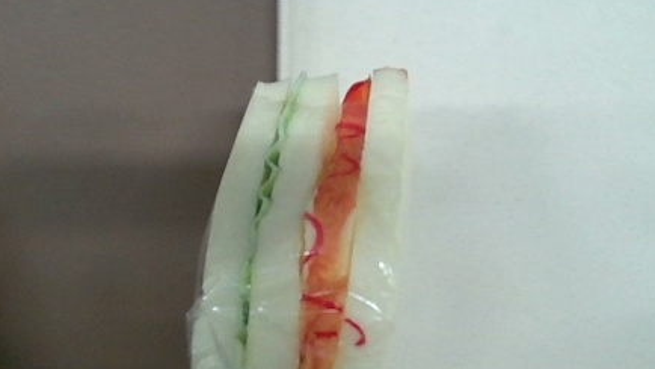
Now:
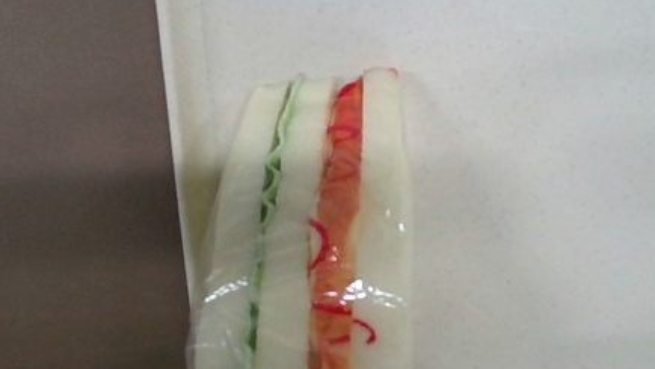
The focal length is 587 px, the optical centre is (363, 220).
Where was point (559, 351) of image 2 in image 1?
[548, 307]
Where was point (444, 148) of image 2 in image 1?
[477, 149]
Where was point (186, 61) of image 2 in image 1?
[293, 69]
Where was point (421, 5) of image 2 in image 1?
[470, 43]
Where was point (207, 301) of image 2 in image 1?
moved
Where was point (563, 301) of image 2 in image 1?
[554, 269]
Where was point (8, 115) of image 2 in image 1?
[150, 98]
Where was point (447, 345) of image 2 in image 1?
[465, 296]
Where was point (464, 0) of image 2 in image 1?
[501, 43]
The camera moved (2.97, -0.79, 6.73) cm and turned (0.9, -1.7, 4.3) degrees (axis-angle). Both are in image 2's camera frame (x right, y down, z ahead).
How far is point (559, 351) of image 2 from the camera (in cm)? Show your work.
In image 1: (548, 307)
Lens distortion: small
With the camera's turn undone = (548, 307) rotated by (-0.9, 1.7, -4.3) degrees = (574, 302)
Parallax in y = 302 - 351 = -49 px
Pixels from centre = 302 - 220 = 82 px
Depth = (focal length × move down - pixels from centre × move ahead) / parallax = (587 × (-0.79) - 82 × 6.73) / (-49) = (-463.73 - 551.86) / (-49) = -1015.59 / (-49) = 20.7 cm
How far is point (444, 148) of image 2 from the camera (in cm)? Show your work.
In image 1: (477, 149)
Lens distortion: small
With the camera's turn undone = (477, 149) rotated by (-0.9, 1.7, -4.3) degrees = (490, 149)
Parallax in x = 490 - 444 = 46 px
Pixels from centre = 490 - 363 = 127 px
Depth = (focal length × move right - pixels from centre × move ahead) / parallax = (587 × 2.97 - 127 × 6.73) / 46 = (1743.39 - 854.71) / 46 = 888.68 / 46 = 19.3 cm
